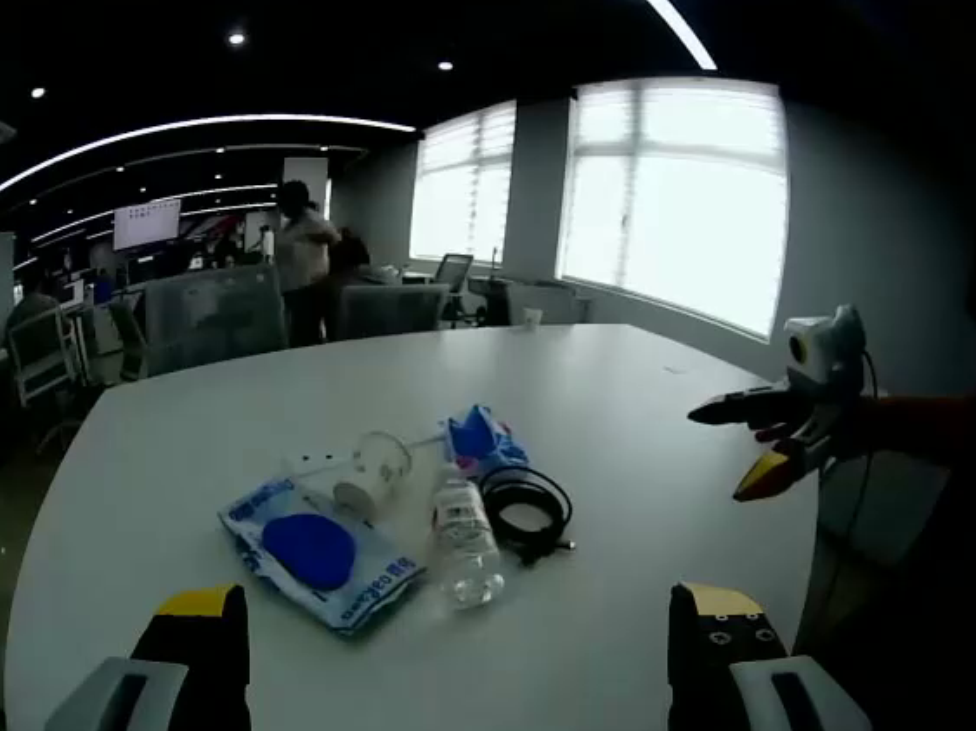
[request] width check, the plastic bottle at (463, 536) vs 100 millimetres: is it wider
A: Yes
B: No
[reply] B
